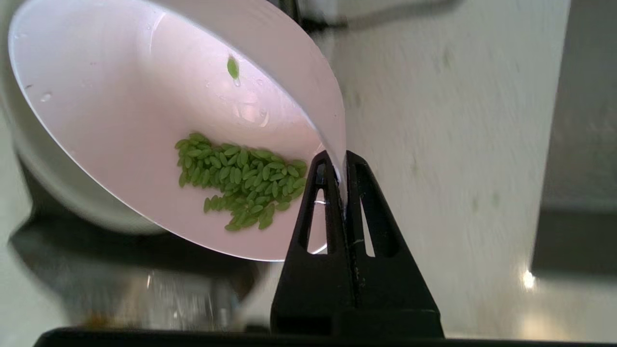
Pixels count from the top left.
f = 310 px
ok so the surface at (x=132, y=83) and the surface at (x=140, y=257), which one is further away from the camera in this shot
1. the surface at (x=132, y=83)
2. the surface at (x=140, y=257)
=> 2. the surface at (x=140, y=257)
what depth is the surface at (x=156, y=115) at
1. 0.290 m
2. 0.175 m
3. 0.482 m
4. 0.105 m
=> 2. 0.175 m
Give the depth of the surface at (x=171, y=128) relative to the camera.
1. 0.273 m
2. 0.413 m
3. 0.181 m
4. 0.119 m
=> 3. 0.181 m
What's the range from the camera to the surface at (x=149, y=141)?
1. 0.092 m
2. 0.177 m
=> 2. 0.177 m
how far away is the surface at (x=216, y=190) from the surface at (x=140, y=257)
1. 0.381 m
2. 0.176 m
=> 2. 0.176 m
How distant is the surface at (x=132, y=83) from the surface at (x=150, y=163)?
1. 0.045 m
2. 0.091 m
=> 1. 0.045 m
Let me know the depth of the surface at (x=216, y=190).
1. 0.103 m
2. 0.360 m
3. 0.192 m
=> 3. 0.192 m
